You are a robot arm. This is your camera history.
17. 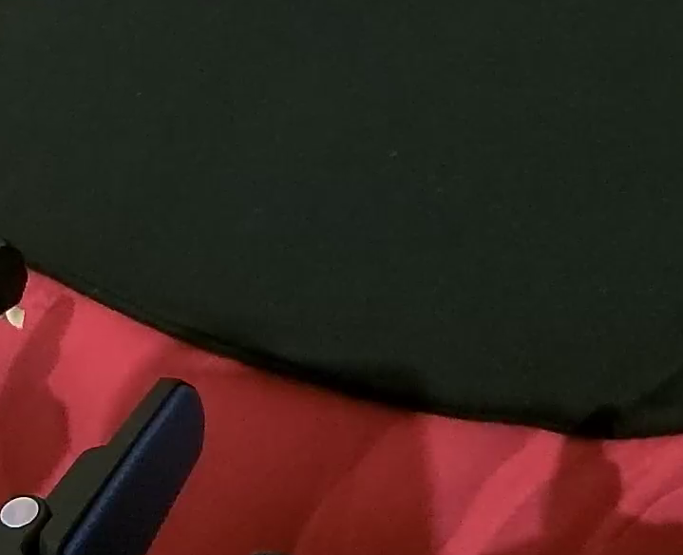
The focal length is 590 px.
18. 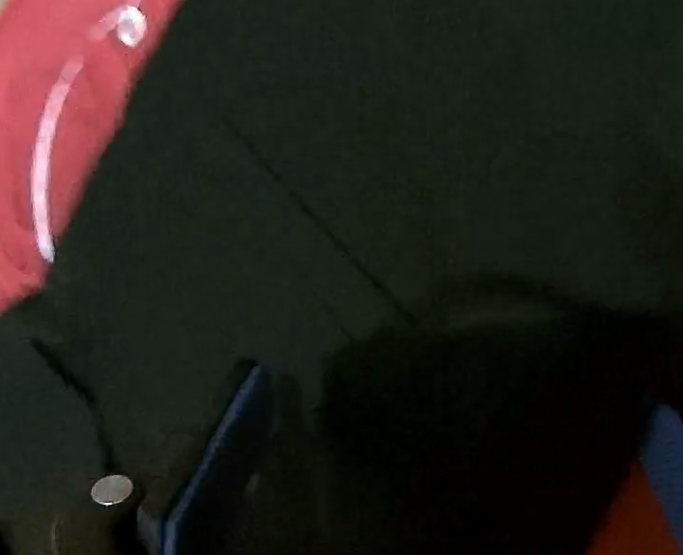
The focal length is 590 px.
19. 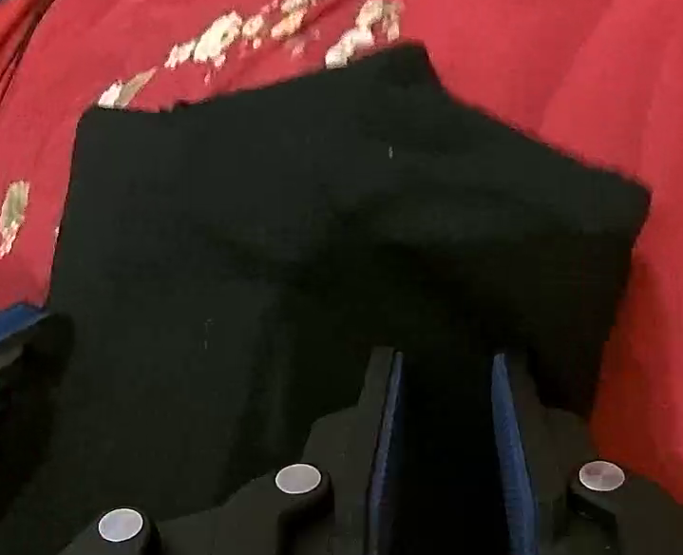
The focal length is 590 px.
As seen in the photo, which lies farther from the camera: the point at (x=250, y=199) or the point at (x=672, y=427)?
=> the point at (x=250, y=199)
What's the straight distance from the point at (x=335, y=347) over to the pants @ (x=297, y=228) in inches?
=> 1.3 in
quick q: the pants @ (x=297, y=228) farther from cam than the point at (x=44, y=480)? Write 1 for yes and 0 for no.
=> 0
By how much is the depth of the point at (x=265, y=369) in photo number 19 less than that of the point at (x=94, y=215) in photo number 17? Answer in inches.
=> 2.7 in
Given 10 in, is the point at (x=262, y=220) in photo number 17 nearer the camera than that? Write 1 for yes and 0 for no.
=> 1
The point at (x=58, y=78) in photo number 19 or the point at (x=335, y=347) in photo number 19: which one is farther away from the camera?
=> the point at (x=58, y=78) in photo number 19
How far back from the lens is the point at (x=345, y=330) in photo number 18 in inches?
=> 5.3 in
